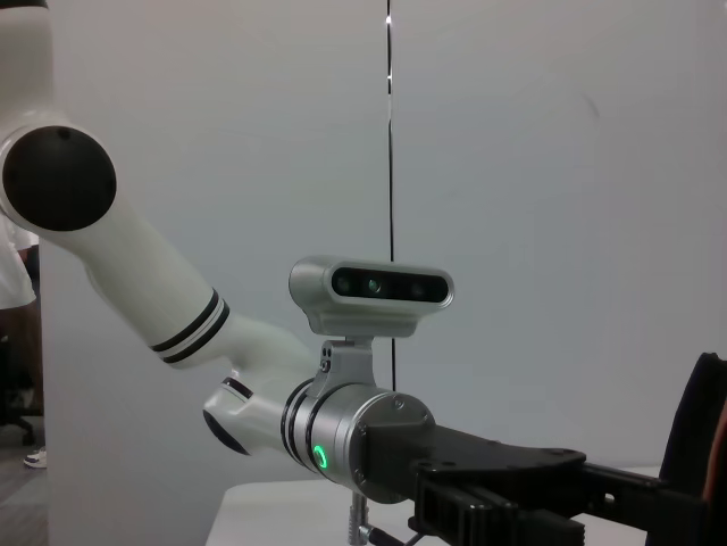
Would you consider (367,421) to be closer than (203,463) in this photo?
Yes

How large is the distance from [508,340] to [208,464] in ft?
1.299

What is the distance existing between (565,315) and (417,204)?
23.1 centimetres

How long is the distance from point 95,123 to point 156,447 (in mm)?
392

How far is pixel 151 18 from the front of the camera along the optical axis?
2.721 ft

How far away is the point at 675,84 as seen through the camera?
863mm

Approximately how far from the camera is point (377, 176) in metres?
0.846

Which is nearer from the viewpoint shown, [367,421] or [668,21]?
[367,421]

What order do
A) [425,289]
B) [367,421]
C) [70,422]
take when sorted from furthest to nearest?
1. [70,422]
2. [425,289]
3. [367,421]

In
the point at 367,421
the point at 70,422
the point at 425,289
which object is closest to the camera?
the point at 367,421

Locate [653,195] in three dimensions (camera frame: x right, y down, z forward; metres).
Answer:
(0.352, -0.099, 0.863)

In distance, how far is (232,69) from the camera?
836 mm

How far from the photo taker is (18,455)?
333.7 cm

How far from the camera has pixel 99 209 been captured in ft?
1.448

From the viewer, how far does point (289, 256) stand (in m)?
0.842

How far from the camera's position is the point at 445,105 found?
849 mm

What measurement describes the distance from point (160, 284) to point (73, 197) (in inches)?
3.08

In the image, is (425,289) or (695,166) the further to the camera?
(695,166)

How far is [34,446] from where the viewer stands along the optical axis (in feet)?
11.365

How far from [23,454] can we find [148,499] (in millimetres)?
2957

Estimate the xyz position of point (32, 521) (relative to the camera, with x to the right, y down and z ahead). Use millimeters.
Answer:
(-1240, 903, 2541)

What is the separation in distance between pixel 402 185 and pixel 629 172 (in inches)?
11.15

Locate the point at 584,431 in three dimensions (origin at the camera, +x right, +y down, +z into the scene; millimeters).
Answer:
(267, 196, 867)
